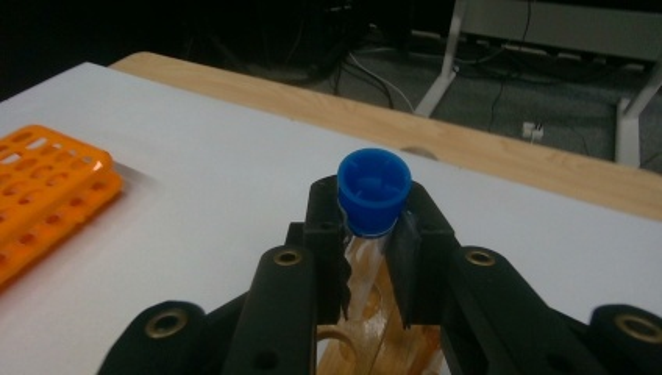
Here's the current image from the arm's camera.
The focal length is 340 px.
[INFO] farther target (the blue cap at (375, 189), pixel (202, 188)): pixel (202, 188)
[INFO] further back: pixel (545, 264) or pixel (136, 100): pixel (136, 100)
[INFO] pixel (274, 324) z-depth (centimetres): 5
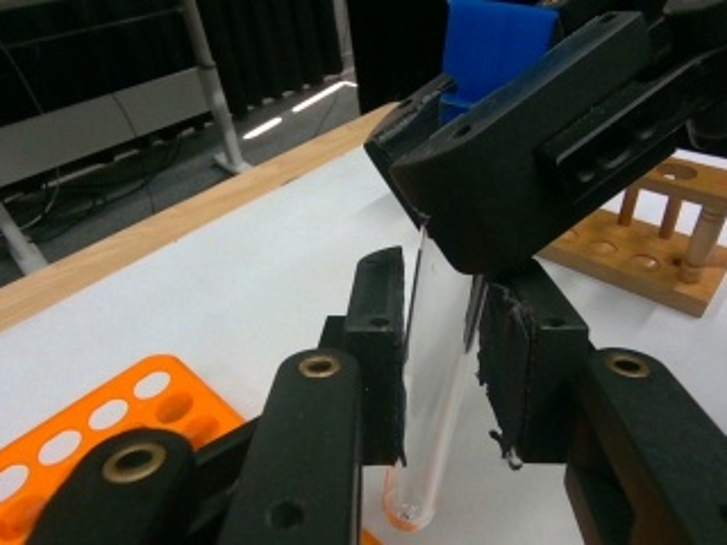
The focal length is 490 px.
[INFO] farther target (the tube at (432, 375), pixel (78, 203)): pixel (78, 203)
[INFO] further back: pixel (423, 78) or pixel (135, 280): pixel (423, 78)
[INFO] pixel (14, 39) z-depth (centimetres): 162
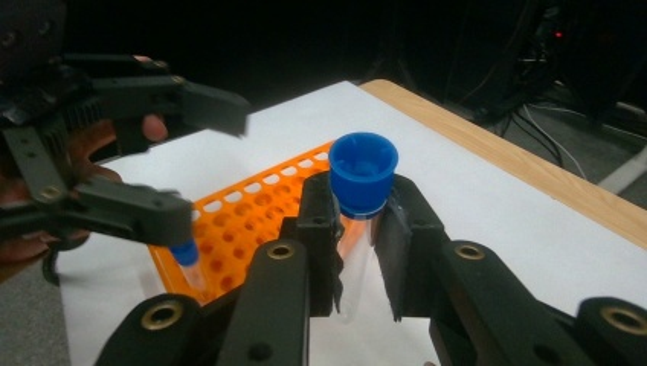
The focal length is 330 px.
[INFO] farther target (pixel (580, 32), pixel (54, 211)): pixel (580, 32)
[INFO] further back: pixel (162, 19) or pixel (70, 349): pixel (162, 19)
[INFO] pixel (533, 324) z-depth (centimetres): 5
